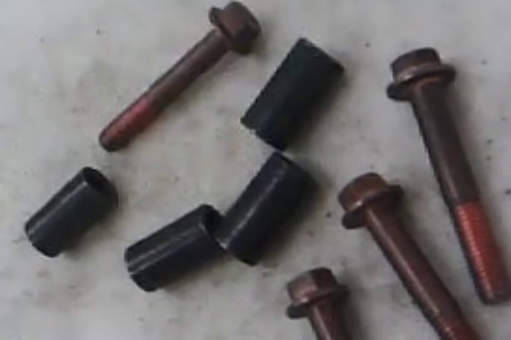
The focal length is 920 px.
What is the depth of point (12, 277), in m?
0.361
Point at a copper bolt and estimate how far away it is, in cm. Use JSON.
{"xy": [237, 27], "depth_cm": 30.6}
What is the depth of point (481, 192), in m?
0.262
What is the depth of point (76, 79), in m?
0.364
